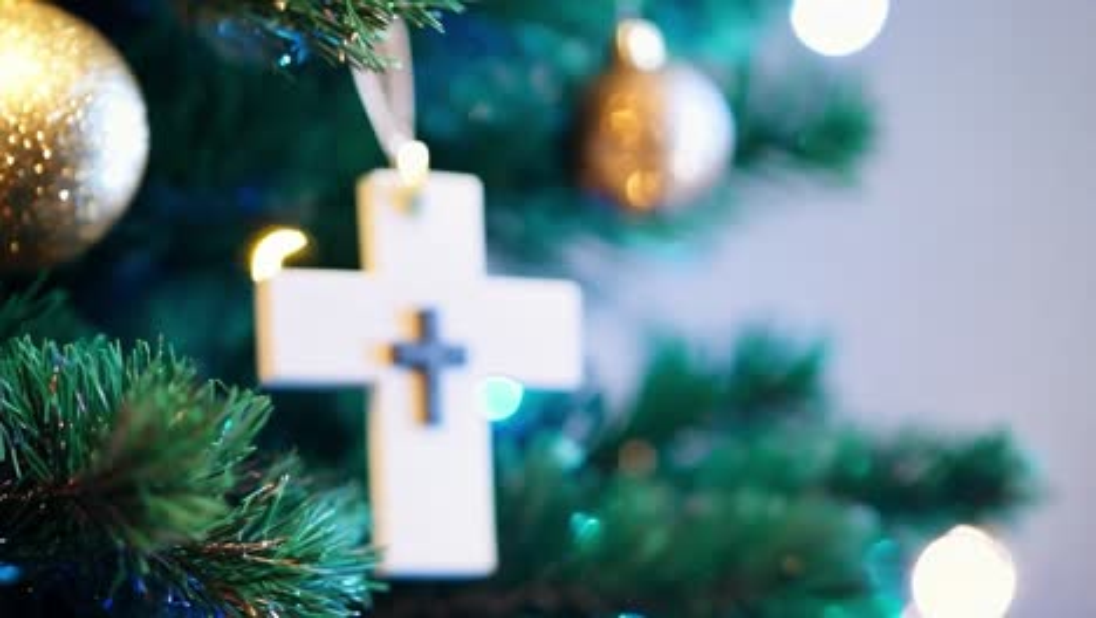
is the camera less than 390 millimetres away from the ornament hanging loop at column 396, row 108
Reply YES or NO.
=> NO
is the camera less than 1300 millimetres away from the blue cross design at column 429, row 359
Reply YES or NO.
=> YES
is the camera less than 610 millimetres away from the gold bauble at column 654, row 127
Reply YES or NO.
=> NO
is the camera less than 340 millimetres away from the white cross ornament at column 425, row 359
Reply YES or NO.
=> NO
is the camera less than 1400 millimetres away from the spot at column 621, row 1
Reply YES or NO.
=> YES
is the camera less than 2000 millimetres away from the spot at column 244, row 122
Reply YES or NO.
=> YES
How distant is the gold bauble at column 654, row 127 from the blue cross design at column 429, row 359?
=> 166 millimetres
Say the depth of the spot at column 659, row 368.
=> 772 millimetres
